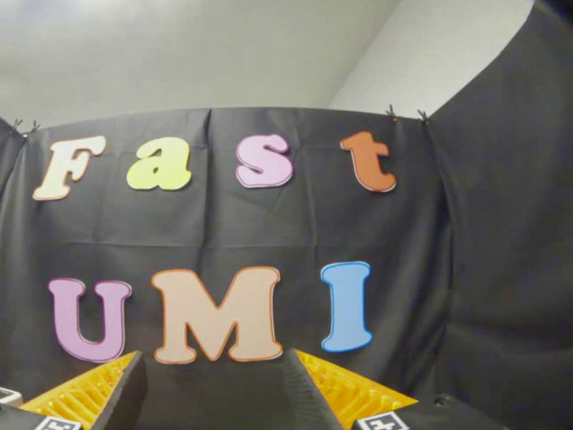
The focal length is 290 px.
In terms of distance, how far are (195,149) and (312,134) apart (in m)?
0.44

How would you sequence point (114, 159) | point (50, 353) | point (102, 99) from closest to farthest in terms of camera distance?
point (50, 353) < point (114, 159) < point (102, 99)

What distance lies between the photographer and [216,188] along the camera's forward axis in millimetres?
928

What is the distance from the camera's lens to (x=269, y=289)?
795 mm

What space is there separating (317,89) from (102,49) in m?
1.72

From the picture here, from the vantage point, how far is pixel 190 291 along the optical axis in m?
0.76

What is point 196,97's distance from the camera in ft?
7.16

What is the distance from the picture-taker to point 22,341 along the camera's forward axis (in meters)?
0.57

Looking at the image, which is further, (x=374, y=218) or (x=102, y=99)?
(x=102, y=99)

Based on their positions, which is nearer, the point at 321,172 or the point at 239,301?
the point at 239,301

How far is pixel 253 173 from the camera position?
38.20 inches

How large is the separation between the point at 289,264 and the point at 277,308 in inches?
5.73

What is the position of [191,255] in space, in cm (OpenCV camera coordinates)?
(-27.1, 13.4, 80.4)

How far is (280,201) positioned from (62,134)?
3.300 feet

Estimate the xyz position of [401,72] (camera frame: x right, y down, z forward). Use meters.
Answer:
(0.718, -0.940, 1.427)

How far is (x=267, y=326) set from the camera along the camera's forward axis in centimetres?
75.2

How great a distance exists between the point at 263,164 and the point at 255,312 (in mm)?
554

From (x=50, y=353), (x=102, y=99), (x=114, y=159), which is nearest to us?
(x=50, y=353)

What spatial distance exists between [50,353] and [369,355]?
0.99 meters

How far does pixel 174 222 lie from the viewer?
0.84 m

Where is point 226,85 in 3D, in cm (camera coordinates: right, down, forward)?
(-42.5, -121.4, 213.5)

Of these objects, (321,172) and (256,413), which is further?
(321,172)

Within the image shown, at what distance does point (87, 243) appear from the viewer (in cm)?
76.8
